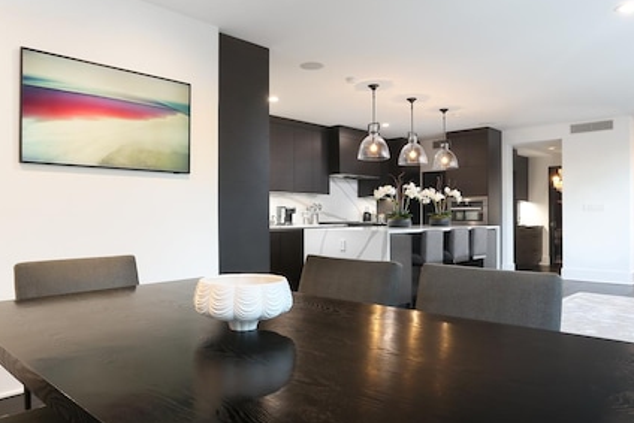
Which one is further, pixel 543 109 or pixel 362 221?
pixel 362 221

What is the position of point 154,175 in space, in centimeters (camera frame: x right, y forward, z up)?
(-112, 319, 25)

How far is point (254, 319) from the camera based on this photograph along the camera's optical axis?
3.82ft

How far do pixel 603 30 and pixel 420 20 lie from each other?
148cm

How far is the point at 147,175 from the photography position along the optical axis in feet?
10.4

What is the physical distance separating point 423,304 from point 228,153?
240cm

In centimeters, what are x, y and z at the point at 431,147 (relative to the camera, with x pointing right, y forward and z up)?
(206, 890, 117)

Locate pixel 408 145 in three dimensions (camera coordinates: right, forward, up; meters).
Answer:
(1.01, 5.45, 0.73)

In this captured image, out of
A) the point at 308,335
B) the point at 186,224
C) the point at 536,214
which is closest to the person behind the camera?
the point at 308,335

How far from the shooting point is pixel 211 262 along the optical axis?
351 cm

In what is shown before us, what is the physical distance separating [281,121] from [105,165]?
4.29 metres

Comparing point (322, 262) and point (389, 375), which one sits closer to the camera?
point (389, 375)

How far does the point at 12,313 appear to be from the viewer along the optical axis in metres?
1.36

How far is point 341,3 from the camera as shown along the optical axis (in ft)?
10.8

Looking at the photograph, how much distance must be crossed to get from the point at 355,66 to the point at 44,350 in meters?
4.14

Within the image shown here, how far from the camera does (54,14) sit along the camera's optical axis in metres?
2.75

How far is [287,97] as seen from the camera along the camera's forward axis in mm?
5832

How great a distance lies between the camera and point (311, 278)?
200cm

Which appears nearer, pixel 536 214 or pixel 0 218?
pixel 0 218

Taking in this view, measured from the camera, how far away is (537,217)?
10495 mm

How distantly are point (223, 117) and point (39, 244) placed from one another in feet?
5.35

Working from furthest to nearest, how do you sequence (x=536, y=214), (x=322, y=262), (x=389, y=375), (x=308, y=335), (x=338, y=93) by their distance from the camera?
1. (x=536, y=214)
2. (x=338, y=93)
3. (x=322, y=262)
4. (x=308, y=335)
5. (x=389, y=375)

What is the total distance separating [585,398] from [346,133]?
719 cm
